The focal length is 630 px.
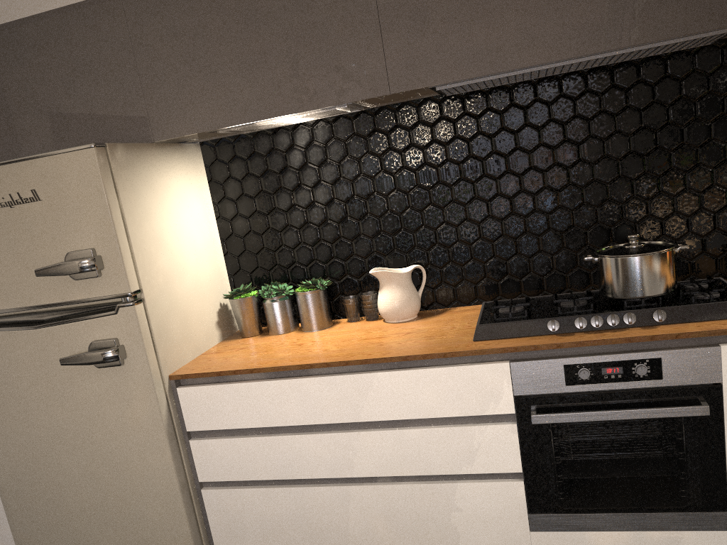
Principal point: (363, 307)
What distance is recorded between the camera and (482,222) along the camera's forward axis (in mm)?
2445

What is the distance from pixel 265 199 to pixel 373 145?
517 millimetres

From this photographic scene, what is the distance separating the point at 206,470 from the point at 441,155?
4.85ft

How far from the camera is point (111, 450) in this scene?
228 centimetres

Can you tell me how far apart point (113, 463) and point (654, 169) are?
2221 millimetres

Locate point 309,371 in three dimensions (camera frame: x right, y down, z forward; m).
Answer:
(-0.18, 0.22, 2.16)

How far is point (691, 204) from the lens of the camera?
7.38 feet

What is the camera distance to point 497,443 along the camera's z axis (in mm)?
2019

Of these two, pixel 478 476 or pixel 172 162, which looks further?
pixel 172 162

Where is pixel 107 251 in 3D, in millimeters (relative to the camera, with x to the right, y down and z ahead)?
(-850, -184, 2088)

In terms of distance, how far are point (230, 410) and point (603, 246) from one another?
1.50 metres

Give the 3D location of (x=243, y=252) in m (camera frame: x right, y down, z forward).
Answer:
(-0.52, -0.23, 2.72)

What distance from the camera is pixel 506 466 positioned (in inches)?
80.0

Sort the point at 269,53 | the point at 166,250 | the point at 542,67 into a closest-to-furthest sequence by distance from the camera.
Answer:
the point at 542,67 → the point at 269,53 → the point at 166,250

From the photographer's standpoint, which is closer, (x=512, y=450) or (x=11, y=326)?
(x=512, y=450)

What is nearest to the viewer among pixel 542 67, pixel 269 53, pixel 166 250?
pixel 542 67

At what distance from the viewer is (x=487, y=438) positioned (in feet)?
6.64

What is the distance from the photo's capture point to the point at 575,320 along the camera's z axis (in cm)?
195

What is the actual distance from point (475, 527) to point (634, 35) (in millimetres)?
1626

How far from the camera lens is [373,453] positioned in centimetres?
214

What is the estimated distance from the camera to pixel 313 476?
222cm

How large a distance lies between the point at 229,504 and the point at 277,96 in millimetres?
1486
